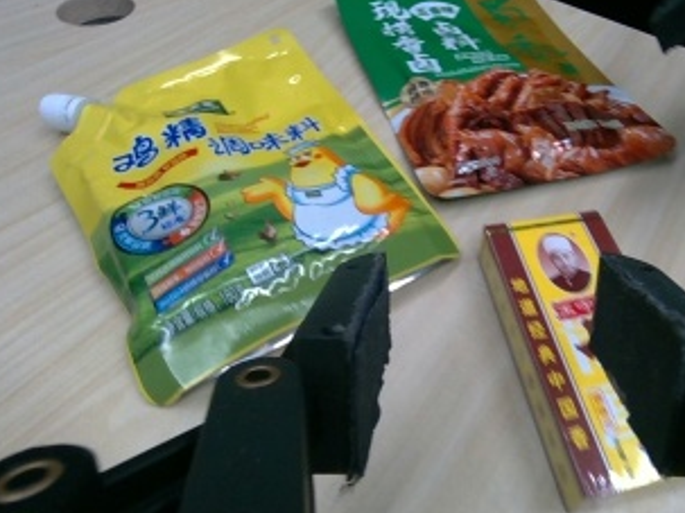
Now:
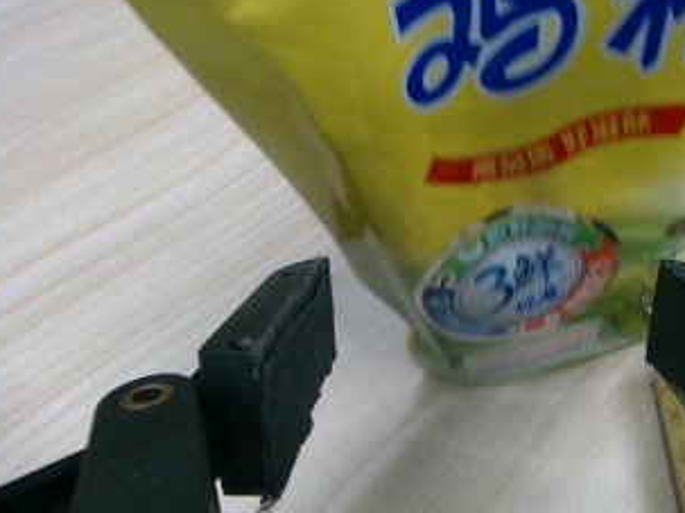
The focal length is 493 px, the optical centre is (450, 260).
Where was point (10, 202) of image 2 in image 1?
out of view
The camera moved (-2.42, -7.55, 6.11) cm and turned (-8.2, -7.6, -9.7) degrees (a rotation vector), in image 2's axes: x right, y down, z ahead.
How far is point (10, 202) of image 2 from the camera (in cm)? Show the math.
In image 1: out of view, so can't triangulate
Depth by eye ≈ 19.5 cm
